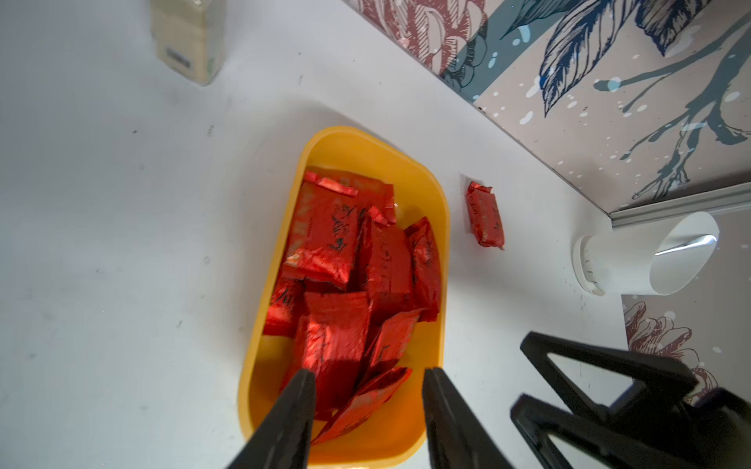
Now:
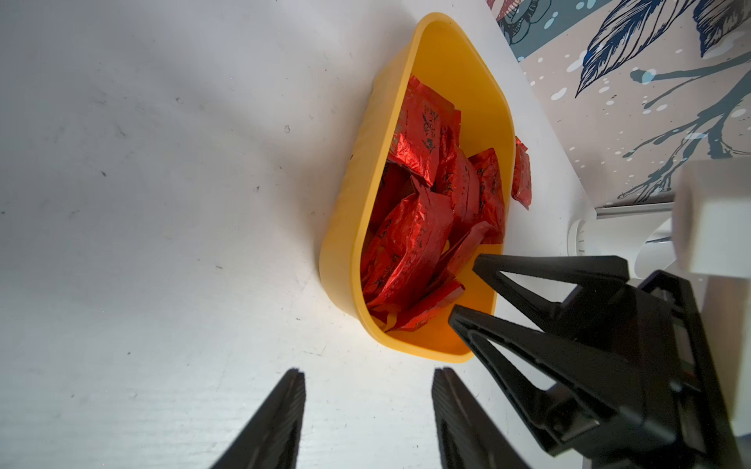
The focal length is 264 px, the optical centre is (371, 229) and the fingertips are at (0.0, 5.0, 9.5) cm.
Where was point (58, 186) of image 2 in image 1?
out of view
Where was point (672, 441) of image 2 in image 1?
out of view
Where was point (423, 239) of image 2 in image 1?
[323, 353]
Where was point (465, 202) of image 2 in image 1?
[387, 289]
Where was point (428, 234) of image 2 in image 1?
[328, 347]
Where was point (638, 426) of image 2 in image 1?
out of view
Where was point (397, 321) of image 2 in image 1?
[325, 425]
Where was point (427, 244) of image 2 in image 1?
[332, 354]
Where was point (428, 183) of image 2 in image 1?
[340, 284]
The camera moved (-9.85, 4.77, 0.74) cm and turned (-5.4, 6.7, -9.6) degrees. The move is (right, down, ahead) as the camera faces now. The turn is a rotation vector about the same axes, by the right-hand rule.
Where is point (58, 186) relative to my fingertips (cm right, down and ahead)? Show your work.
In image 1: out of view, so can't triangulate
Depth by eye ≈ 12.2 cm
Right of the camera = (x - centre x) × depth / focal length = (58 - 371) × 12.2 / 264 = -14.5 cm
Down from the camera = (y - centre y) × depth / focal length = (186 - 229) × 12.2 / 264 = -2.0 cm
From the fingertips = (right, down, depth) - fingertips = (-14.5, -2.0, 12.2) - (0.0, 5.0, 9.5) = (-14.5, -7.0, 2.7) cm
Between the fingers? no
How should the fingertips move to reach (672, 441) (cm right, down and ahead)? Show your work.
In image 1: out of view, so can't triangulate
Depth by eye ≈ 8.6 cm
Right of the camera ≈ 9.9 cm
Down from the camera ≈ 6.5 cm
From the fingertips = (right, down, depth) - fingertips = (9.9, 6.5, 8.6) - (0.0, 5.0, 9.5) = (9.9, 1.5, -0.9) cm
Between the fingers? no
